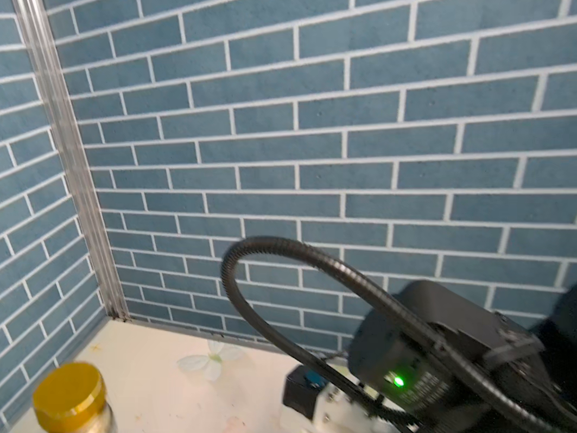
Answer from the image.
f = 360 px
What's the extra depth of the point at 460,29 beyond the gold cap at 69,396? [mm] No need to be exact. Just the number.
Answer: 329
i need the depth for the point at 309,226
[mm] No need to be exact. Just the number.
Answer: 581
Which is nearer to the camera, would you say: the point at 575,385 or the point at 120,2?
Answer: point at 575,385
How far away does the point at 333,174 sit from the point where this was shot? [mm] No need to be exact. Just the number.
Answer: 542
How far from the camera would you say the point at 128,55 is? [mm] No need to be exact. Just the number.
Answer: 525
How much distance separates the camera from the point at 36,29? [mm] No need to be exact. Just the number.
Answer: 512
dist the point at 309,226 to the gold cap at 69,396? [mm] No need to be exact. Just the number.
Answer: 472
